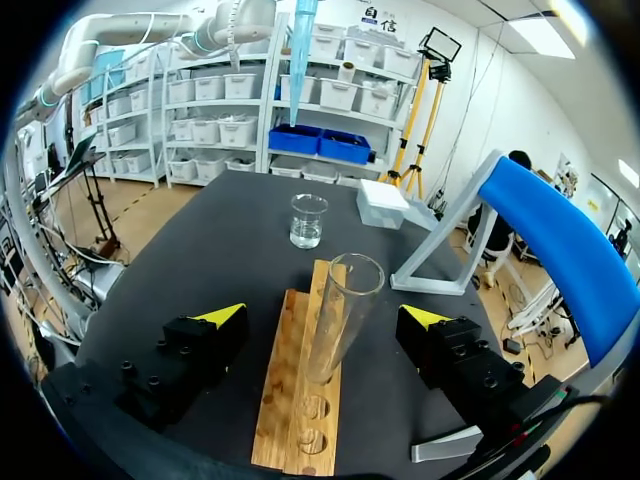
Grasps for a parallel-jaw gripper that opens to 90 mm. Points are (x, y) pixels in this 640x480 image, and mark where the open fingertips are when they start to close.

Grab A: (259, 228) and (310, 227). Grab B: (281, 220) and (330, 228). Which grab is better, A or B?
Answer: B

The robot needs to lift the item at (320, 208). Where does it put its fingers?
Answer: [[284, 215], [330, 221]]

